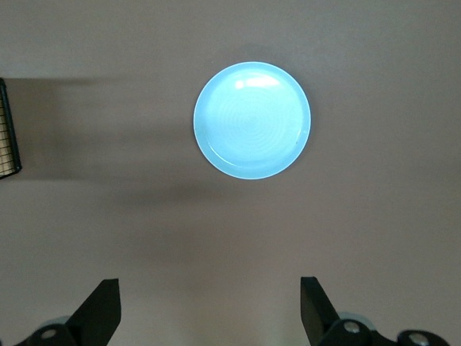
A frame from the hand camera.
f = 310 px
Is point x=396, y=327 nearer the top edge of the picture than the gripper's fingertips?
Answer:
No.
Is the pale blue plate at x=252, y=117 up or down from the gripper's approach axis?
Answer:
Go up.
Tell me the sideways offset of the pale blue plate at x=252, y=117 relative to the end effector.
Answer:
I'd say 5.0 cm right.
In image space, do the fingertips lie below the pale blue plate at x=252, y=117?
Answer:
Yes.
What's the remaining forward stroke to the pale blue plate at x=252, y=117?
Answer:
Roughly 34.8 cm.
